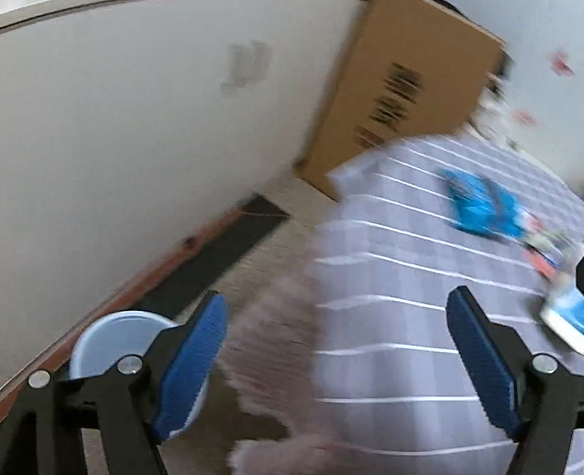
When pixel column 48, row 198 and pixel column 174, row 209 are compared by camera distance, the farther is pixel column 174, row 209.
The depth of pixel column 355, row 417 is 18.4 cm.
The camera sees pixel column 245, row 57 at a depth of 67.6 cm.
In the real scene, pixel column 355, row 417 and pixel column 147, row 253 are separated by 78.3 cm, point to point.
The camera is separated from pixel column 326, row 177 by 134.8 cm.
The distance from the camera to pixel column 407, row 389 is 17.8 cm.
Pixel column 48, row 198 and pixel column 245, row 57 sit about 49.1 cm from each other.
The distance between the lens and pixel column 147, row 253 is 84.8 cm.
